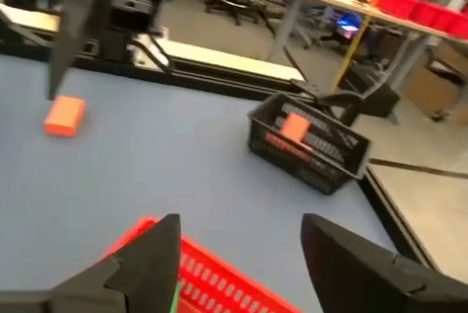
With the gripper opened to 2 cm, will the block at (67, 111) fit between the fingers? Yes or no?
No.
